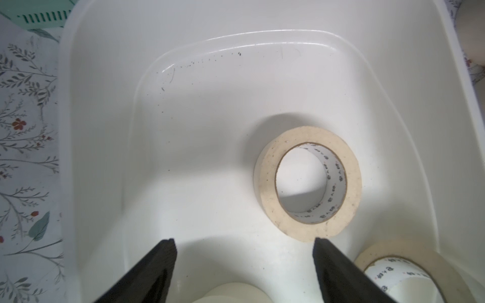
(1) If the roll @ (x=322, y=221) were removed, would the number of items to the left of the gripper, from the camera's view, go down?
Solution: no
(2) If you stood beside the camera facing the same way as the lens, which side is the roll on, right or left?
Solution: right
